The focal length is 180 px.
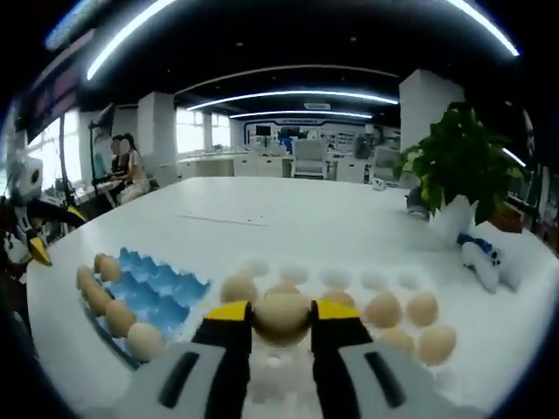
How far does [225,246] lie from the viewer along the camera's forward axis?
34.4 centimetres

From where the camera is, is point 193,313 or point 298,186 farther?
point 298,186

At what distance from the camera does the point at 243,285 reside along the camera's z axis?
18.2 centimetres

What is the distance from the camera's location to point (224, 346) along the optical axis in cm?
5.5

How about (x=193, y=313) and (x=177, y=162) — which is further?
(x=177, y=162)

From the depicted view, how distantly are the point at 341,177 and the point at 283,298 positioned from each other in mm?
2467

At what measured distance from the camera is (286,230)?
0.409 meters

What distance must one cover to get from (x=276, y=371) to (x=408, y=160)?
0.577 meters

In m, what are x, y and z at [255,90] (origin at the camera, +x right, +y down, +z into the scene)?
(-0.710, -3.383, 4.064)

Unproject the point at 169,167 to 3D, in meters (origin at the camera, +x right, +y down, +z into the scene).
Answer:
(-2.205, -0.955, 3.011)

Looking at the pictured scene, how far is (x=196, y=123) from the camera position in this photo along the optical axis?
5.013 meters

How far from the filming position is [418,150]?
37.4 cm

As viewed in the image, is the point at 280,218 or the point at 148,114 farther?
the point at 148,114

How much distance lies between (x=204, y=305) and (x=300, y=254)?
0.630 feet

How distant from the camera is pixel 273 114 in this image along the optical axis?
5.643 m

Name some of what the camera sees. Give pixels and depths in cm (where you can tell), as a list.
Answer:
- white tray [336, 278]: 21.4 cm
- tan egg [281, 314]: 10.0 cm
- potted plant [458, 170]
- blue egg tray [166, 288]: 17.8 cm

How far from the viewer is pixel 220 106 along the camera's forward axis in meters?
5.372

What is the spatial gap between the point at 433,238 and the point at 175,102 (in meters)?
5.851
